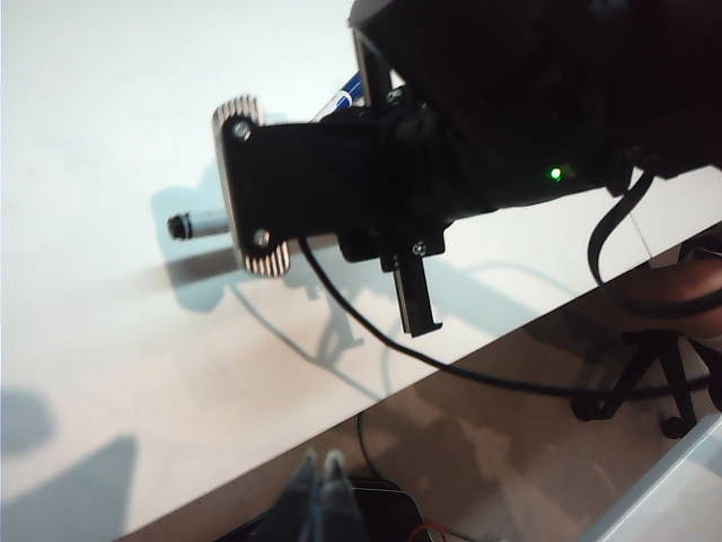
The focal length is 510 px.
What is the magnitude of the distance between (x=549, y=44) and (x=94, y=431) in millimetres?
280

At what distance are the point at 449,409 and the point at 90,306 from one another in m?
1.14

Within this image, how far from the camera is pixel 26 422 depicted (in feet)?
0.86

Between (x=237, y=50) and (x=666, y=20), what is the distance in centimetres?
32.5

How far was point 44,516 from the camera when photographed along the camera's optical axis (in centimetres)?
25.4

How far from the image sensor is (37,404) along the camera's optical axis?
267 mm

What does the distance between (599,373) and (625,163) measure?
5.264 feet

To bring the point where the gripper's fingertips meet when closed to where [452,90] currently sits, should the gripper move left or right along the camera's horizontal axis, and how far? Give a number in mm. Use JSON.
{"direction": "right", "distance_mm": 36}

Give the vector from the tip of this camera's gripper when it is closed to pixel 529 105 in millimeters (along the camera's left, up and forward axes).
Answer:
(-61, 92, 73)

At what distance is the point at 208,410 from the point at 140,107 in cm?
20.1

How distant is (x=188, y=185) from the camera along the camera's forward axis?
0.34 metres

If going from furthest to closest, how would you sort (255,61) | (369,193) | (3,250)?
(255,61), (3,250), (369,193)

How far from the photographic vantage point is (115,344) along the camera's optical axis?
29.2 cm

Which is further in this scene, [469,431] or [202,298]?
[469,431]

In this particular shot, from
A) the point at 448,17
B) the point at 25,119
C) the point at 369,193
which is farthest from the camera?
the point at 25,119

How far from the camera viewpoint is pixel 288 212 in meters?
0.22

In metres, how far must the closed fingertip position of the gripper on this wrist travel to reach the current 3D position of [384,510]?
1.03

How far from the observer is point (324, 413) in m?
0.34

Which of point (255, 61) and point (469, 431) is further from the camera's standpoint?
point (469, 431)

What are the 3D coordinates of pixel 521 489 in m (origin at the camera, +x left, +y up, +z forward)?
(-0.397, -0.571, 1.353)

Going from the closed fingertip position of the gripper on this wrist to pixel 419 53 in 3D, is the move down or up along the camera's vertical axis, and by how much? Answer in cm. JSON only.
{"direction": "up", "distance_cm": 10.7}

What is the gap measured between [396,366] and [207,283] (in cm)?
14.5

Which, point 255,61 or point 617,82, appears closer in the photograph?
point 617,82

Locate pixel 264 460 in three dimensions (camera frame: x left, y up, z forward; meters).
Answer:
(0.064, -0.114, 0.311)

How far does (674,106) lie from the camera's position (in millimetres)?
146

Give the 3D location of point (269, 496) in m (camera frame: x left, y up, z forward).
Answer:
(0.198, -0.437, 1.005)

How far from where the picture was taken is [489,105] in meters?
0.17
